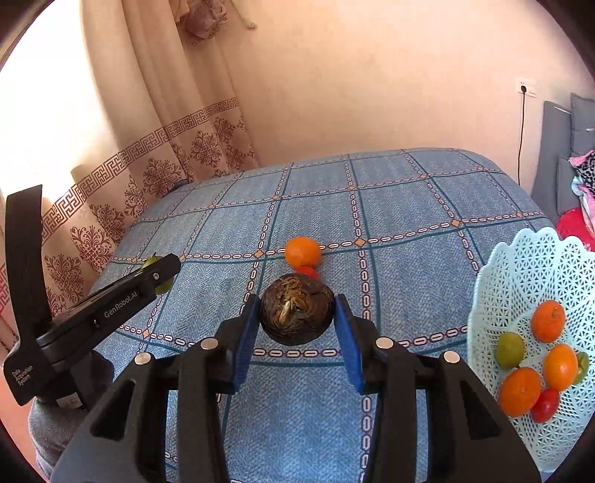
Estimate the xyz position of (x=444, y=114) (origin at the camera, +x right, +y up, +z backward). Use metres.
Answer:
(0.702, 0.608, -0.778)

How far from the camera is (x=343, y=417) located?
0.437ft

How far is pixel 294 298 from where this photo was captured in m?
0.107

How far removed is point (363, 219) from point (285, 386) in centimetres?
21.8

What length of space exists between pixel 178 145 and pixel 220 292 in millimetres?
594

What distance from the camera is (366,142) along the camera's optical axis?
3.217ft

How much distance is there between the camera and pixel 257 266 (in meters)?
0.276

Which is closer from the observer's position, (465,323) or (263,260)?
(465,323)

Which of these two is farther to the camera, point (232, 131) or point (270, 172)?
point (232, 131)

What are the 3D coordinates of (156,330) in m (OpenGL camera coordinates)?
(-0.169, -0.106, -0.227)

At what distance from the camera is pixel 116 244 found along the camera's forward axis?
42.7 cm

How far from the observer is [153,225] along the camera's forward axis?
421 millimetres

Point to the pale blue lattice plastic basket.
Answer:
(521, 268)

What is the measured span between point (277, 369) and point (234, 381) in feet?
0.433

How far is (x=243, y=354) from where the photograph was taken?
0.249 feet

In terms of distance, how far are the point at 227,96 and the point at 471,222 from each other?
1067 millimetres

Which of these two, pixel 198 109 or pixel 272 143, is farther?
pixel 272 143

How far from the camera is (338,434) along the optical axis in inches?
4.87
